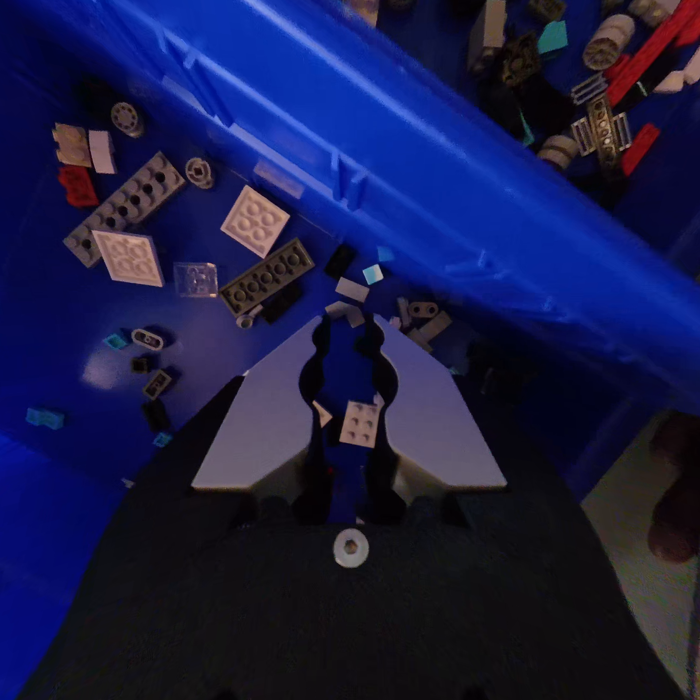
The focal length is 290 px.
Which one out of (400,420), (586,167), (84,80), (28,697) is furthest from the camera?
(586,167)

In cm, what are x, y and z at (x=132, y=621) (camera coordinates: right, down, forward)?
(-3.1, 3.9, 4.3)

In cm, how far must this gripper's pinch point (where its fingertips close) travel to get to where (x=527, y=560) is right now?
11.8

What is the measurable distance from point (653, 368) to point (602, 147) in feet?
0.407

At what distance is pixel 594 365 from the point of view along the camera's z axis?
0.109 m

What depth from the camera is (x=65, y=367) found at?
15.3 cm

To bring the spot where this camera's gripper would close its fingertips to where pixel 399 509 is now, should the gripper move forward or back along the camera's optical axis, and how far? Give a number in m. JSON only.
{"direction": "forward", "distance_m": 0.019}

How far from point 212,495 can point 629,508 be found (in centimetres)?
25.4

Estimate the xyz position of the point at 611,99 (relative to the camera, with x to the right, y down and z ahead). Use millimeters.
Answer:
(123, -118, 138)

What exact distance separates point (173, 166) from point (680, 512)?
272 millimetres

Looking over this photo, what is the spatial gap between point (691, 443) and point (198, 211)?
0.251 m

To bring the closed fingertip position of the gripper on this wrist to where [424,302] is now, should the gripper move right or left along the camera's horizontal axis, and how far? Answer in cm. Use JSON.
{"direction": "right", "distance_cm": 3.8}

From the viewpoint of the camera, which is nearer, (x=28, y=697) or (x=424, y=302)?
(x=28, y=697)

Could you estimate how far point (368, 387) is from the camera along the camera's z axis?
16.2cm

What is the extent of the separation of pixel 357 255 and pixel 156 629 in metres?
0.141

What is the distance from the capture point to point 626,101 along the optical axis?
0.142 m

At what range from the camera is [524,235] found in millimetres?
63

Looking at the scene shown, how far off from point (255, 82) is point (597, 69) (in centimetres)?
17.0

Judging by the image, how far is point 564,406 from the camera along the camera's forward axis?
0.139 metres

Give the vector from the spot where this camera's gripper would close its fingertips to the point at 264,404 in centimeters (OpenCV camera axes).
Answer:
(-2.5, 3.2, -6.8)

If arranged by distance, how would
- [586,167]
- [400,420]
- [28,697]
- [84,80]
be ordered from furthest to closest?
[586,167] > [84,80] > [400,420] > [28,697]

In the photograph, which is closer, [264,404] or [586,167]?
[264,404]

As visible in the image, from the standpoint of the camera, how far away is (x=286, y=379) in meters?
0.094

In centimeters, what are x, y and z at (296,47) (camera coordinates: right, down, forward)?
(-0.9, -5.2, 5.1)

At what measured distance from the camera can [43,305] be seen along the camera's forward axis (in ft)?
0.483

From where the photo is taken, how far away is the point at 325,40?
47 millimetres

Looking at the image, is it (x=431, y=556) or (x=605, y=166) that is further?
(x=605, y=166)
